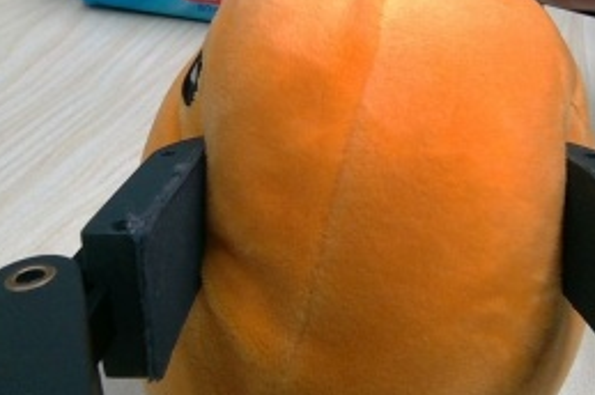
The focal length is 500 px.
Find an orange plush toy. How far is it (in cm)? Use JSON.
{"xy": [380, 97], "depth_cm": 7.1}
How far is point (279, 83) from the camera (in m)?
0.073
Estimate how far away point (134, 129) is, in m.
0.235
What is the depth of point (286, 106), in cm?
7.2
